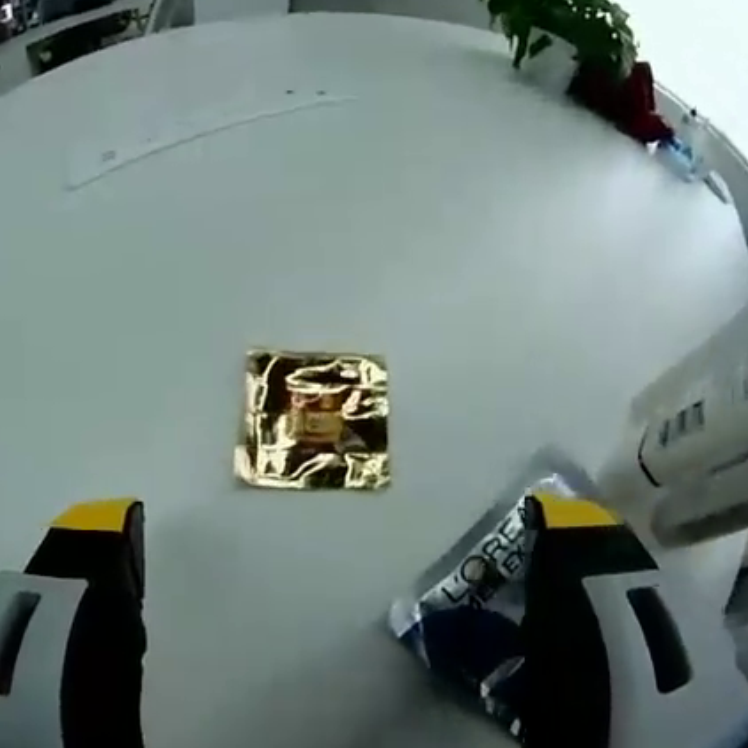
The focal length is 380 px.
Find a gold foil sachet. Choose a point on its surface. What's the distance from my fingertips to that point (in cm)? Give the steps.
Where the fingertips would meet: pixel (326, 475), depth ≈ 12.4 cm
Gold foil sachet: pixel (316, 419), depth ≈ 15.7 cm
Ahead = object depth - fingertip depth = 15.7 - 12.4 = 3.3 cm
Right of the fingertips ≈ -0.5 cm
Down from the fingertips ≈ -1.3 cm
Total distance = √(ahead² + right² + down²) = √(3.3² + (-0.5)² + (-1.3)²) = 3.6 cm
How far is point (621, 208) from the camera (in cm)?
31.3
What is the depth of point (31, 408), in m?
0.140
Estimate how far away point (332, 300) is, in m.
0.195
